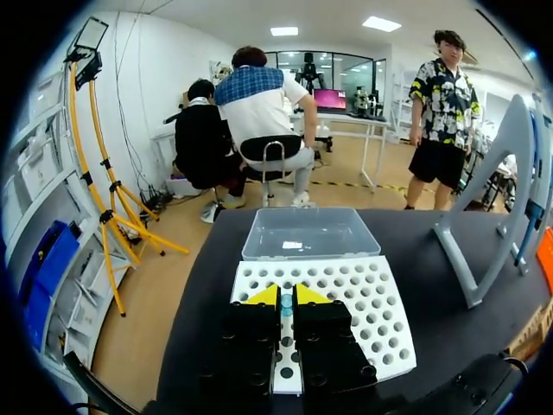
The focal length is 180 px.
closer one? pixel 328,71 / pixel 263,81

Pixel 263,81

How far into the scene is pixel 323,162, counting from the camera? Round it.

239 cm

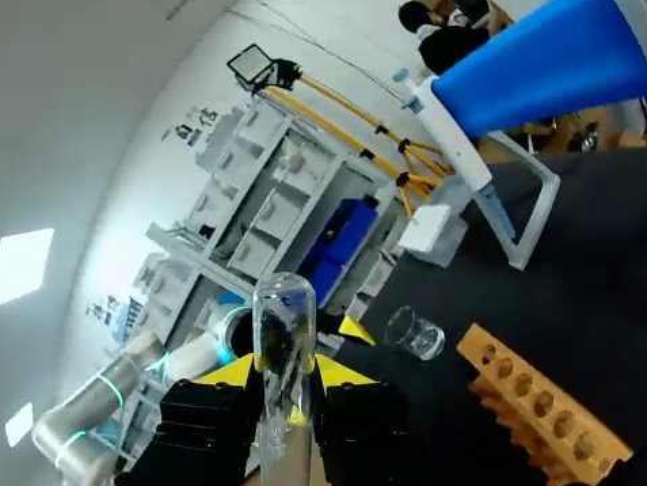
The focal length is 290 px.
closer one? pixel 117,330 / pixel 297,201

Pixel 297,201

How far into the scene is pixel 269,72, counting from the camera? Round it.

157 cm

